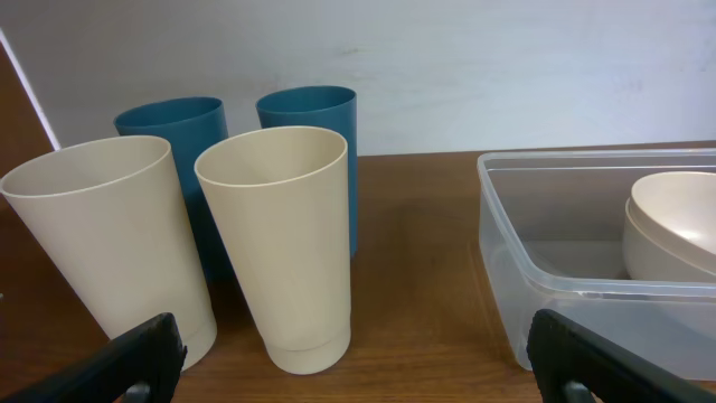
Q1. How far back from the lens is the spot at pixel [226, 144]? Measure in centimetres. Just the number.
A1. 23.5

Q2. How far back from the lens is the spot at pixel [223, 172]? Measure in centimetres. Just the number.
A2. 23.1

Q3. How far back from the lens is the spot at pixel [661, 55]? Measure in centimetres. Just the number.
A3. 54.2

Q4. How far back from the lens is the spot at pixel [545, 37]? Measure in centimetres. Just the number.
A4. 53.4

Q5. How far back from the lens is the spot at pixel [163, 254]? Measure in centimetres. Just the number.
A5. 23.1

